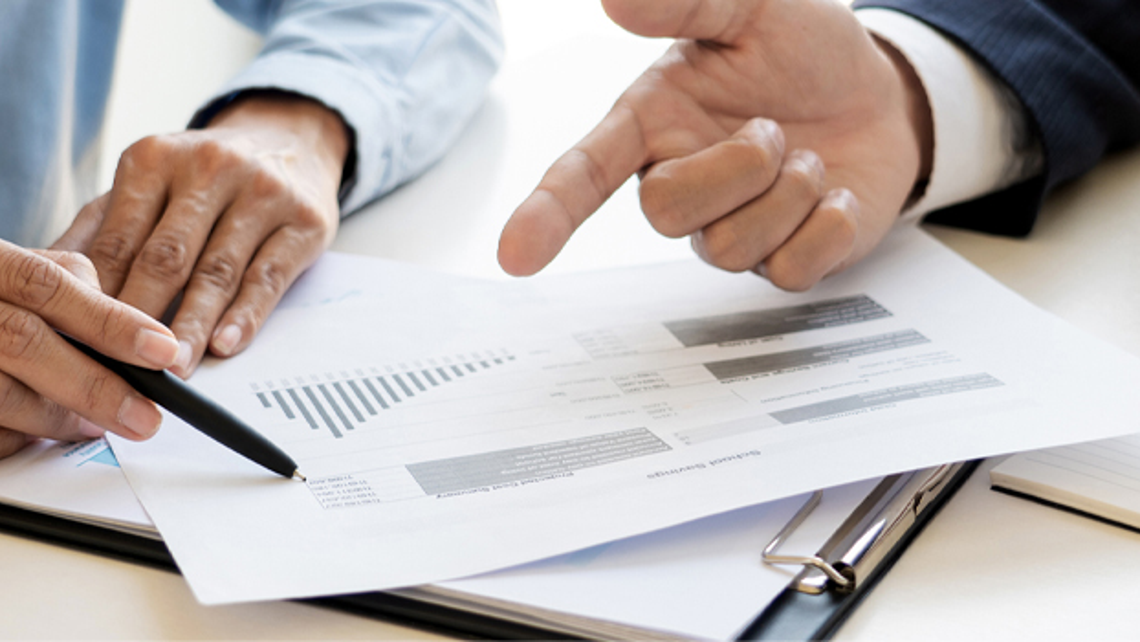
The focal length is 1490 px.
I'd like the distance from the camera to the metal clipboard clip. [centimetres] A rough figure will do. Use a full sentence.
The range from the camera to the metal clipboard clip is 35 cm.
